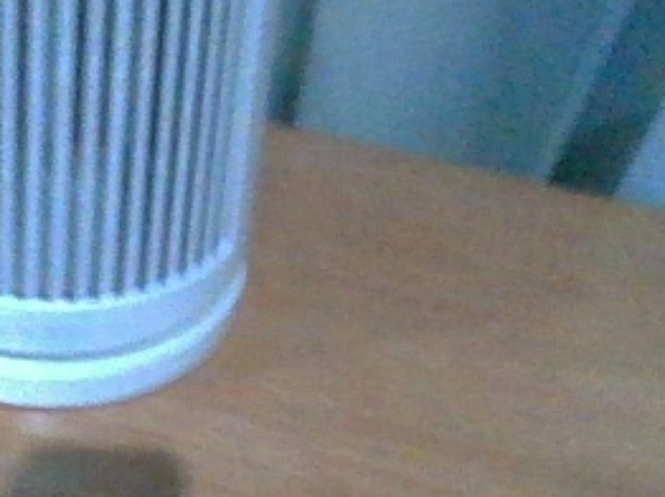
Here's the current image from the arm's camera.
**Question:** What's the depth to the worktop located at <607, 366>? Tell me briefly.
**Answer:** Depth: 32.9 cm.

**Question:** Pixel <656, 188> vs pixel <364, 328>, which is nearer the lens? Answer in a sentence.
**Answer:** I'd say pixel <364, 328>.

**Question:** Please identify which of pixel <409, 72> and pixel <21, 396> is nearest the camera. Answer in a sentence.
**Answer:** I'd say pixel <21, 396>.

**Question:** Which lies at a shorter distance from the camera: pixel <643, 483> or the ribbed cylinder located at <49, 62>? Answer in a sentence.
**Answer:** It looks like the ribbed cylinder located at <49, 62> is nearer.

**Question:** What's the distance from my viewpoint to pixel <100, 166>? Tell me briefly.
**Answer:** Estimated at 23.2 cm.

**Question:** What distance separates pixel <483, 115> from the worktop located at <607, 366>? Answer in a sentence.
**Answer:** I get 14.4 cm.

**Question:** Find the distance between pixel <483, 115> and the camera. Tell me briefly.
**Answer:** Somewhere near 43.8 cm.

